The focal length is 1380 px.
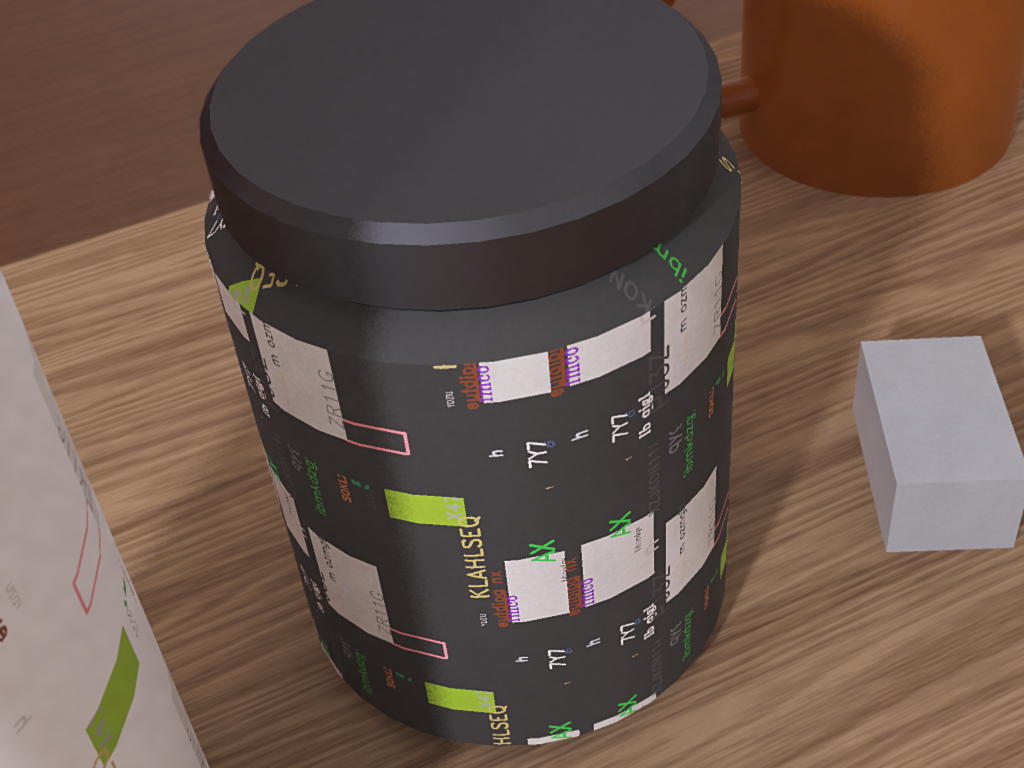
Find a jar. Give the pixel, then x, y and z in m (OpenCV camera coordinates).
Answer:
[487, 344], at (-0.003, -0.005, 0.189)

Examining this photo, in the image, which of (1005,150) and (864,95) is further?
(1005,150)

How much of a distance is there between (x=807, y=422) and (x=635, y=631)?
9.5cm

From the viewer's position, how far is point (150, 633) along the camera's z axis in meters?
0.179

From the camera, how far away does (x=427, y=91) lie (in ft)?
0.670

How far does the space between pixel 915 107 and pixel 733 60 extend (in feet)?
0.302

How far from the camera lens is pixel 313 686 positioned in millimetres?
273

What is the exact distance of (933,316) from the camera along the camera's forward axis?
340mm

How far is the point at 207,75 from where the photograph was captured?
5.891 ft

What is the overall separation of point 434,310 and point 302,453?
4.2 cm

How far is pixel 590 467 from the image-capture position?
0.208 metres

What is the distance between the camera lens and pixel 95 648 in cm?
15.2

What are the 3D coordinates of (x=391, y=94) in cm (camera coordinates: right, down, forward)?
(-1.8, -4.3, 20.4)

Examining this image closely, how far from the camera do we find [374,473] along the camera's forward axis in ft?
0.683

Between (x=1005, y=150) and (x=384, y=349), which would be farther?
(x=1005, y=150)

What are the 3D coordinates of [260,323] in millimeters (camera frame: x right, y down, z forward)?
(-37, -9, 200)

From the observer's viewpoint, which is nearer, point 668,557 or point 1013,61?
point 668,557

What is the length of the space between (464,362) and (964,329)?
18.7cm
